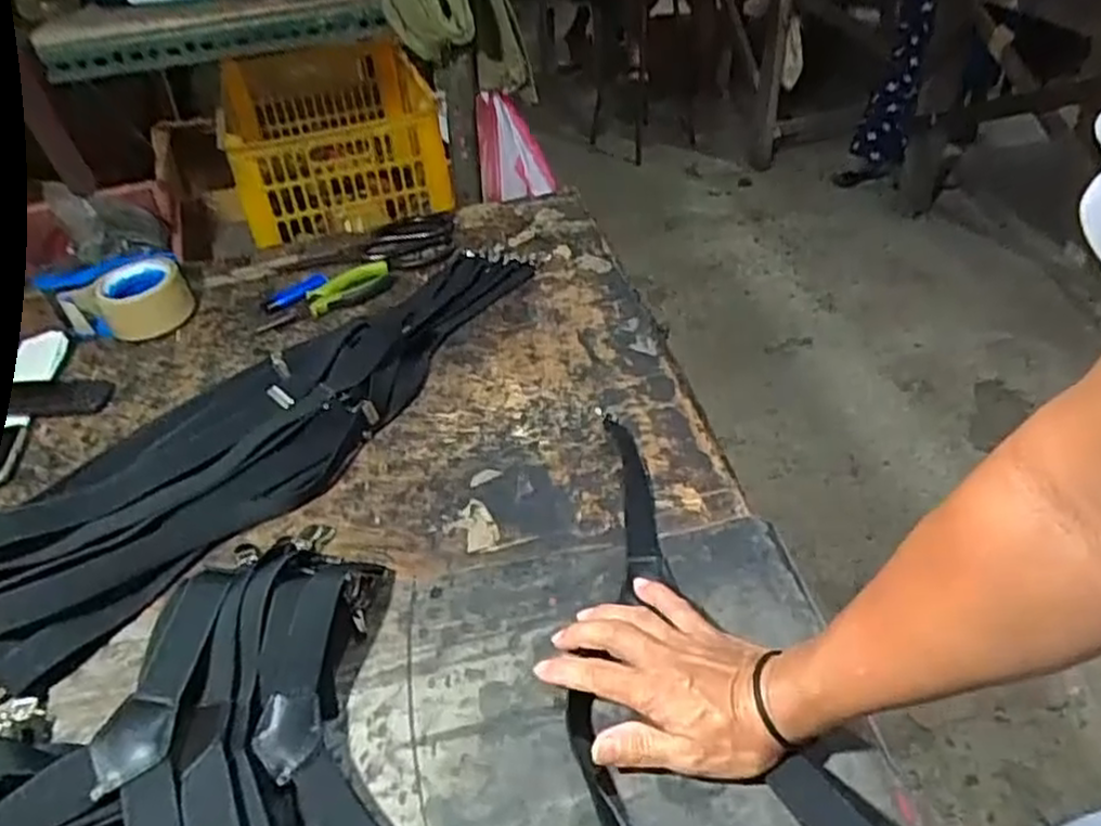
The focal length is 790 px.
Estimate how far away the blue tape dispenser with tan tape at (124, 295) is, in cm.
89.1
